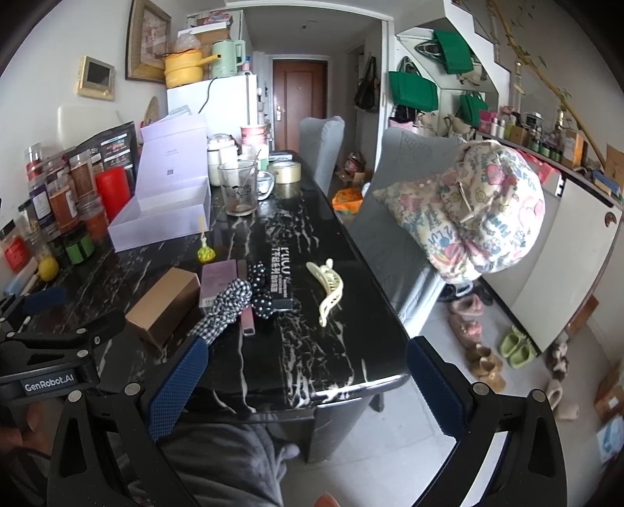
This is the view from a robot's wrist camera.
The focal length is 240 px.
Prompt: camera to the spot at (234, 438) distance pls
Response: 0.313 meters, roughly.

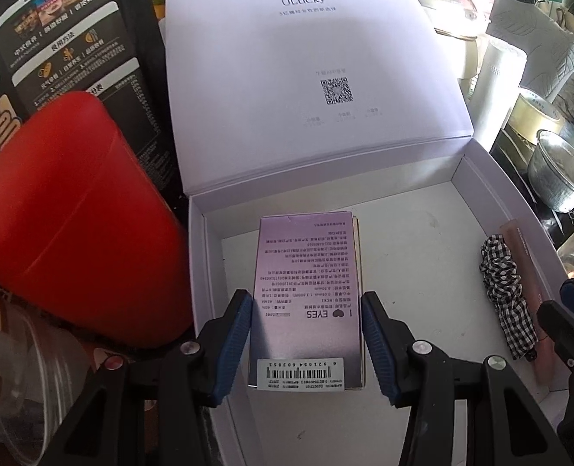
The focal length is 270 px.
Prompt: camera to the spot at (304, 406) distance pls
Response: 0.137 meters, roughly.

